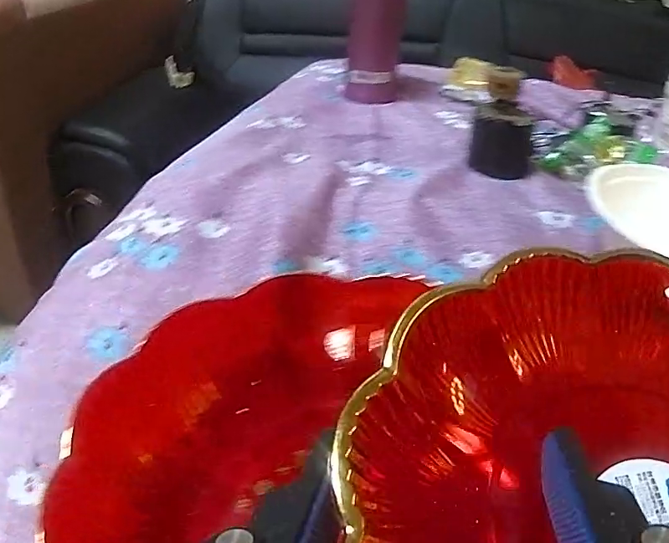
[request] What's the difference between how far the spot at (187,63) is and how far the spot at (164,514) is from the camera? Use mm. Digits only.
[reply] 1379
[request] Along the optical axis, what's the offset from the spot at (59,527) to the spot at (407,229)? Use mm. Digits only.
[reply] 221
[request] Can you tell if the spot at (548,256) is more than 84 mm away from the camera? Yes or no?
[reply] Yes.
